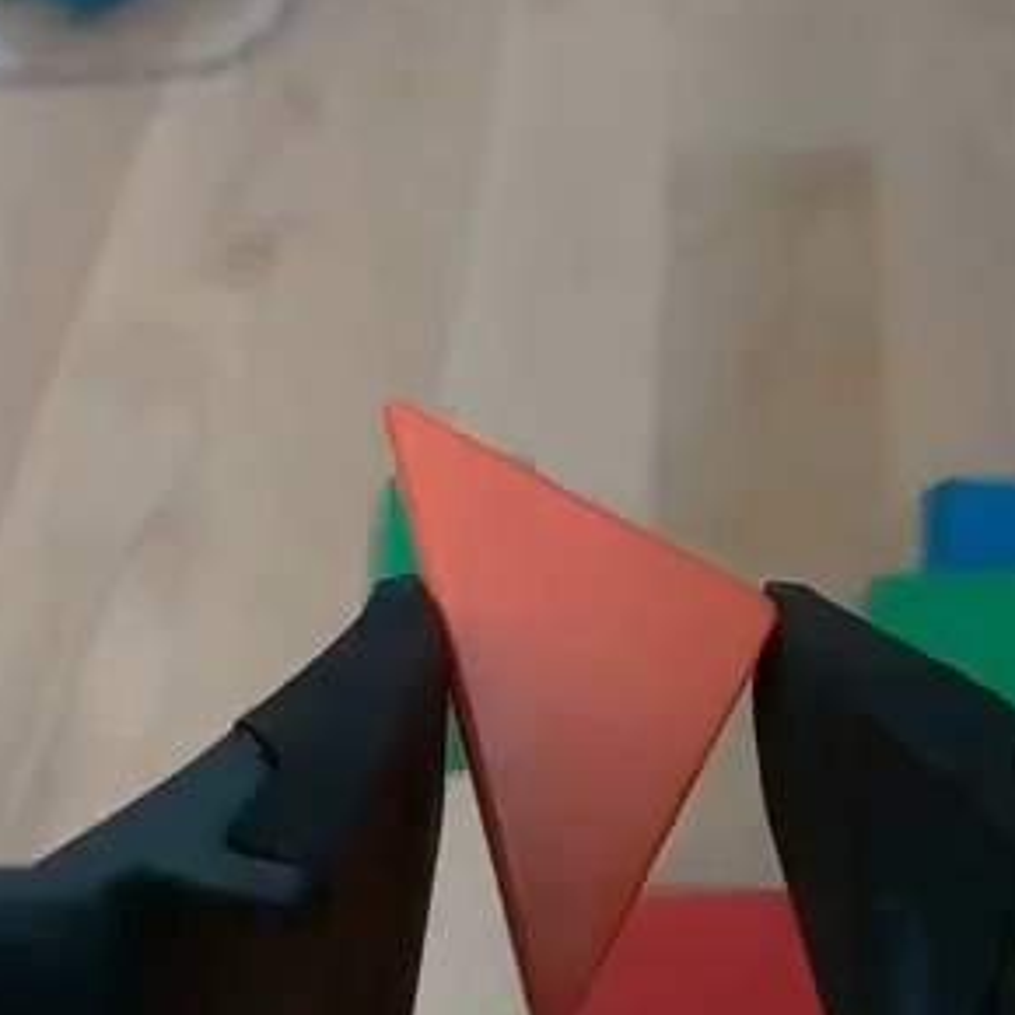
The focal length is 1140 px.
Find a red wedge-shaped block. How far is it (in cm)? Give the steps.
Position in the image: (607, 635)
Edges: (468, 731), (754, 662)
Apparent size = √((754 − 468)² + (731 − 662)²) = 294 px
Actual size ≈ 2.5 cm
Distance = focal length × actual size / apparent size = 1140 × 2.5 / 294 = 9.7 cm
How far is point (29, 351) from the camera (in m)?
0.272
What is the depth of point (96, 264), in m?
0.283
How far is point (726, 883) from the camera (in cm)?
19.1
